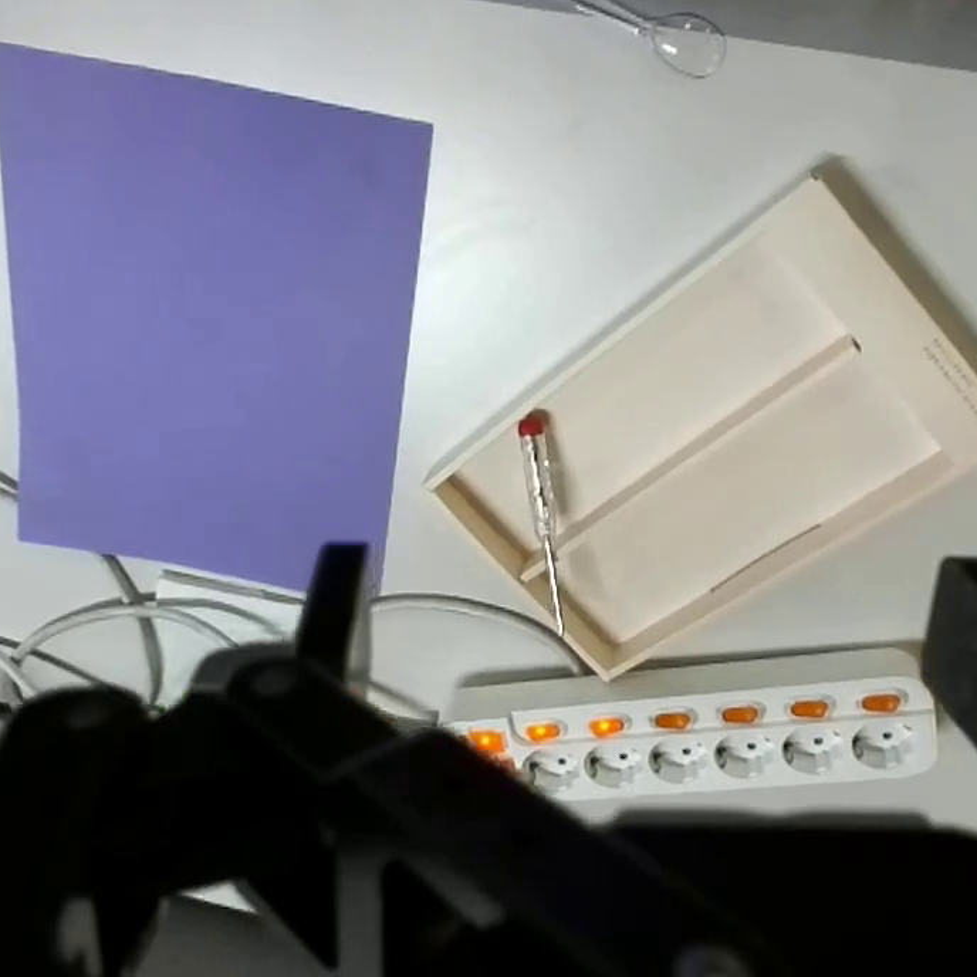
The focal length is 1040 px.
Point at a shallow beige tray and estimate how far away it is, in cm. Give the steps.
Position in the image: (778, 404)
Endpoints: (520, 580), (919, 302)
Size in pixels = √((919 - 520)² + (580 - 302)²) = 486 px
Physical size ≈ 28.4 cm
Distance = focal length · physical size / size in pixels = 1040 · 28.4 / 486 = 60.8 cm
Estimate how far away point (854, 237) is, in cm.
52.8
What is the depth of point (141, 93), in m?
0.588
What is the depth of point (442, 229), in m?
0.595
